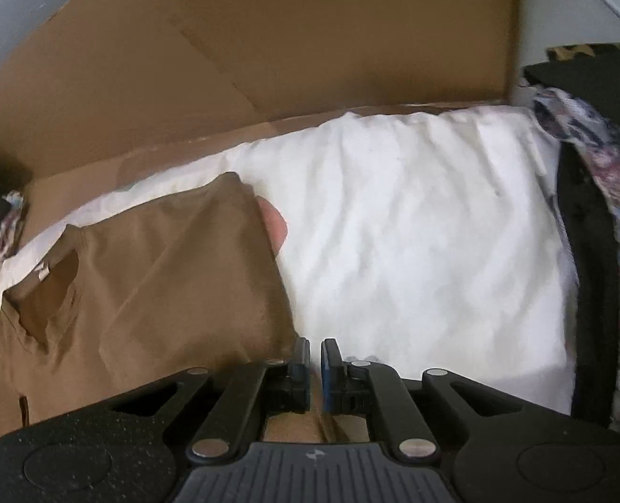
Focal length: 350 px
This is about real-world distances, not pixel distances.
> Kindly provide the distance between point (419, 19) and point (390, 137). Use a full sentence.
A straight line from point (419, 19) to point (390, 137) would be 0.096 m long.
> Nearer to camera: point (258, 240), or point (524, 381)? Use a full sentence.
Comparing point (258, 240) and point (524, 381), the smaller distance from the camera belongs to point (524, 381).
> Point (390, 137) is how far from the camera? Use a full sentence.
From the look of it, point (390, 137) is 0.258 m from the camera.
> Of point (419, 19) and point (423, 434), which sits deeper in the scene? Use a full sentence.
Between point (419, 19) and point (423, 434), the greater distance from the camera belongs to point (419, 19).
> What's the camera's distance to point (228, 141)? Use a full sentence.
The estimated depth of point (228, 141) from the camera is 0.335 m.
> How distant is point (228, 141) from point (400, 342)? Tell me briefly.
Point (400, 342) and point (228, 141) are 0.249 m apart.
